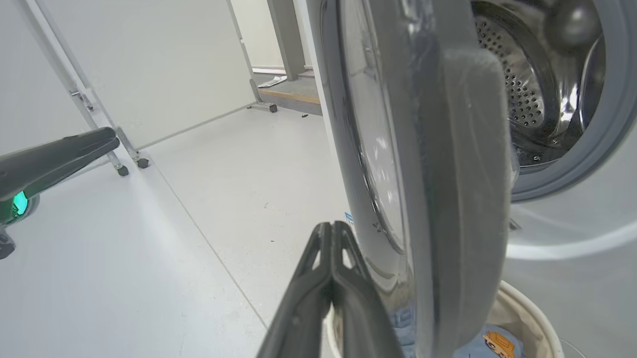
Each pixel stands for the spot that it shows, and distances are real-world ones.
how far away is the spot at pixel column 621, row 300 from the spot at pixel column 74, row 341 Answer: 43 inches
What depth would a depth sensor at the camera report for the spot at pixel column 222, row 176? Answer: 56 inches
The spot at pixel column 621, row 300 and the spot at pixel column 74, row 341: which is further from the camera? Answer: the spot at pixel column 74, row 341
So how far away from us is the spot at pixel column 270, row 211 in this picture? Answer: 43 inches
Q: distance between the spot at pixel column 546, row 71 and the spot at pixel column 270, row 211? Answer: 35 inches
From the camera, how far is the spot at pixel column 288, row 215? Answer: 41 inches
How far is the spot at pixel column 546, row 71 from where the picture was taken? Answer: 22 inches
